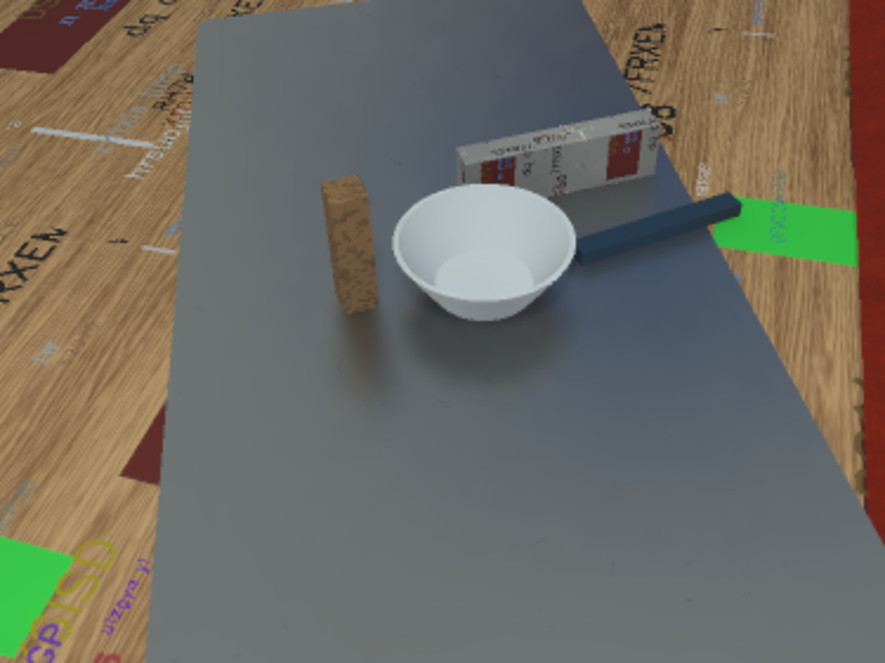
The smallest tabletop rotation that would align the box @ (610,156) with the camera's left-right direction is 16 degrees.
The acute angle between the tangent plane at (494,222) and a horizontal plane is 59 degrees.
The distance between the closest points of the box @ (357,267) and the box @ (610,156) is 7.3 centimeters.
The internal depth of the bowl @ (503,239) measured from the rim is 2.8 centimeters.
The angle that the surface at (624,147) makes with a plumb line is 0 degrees.
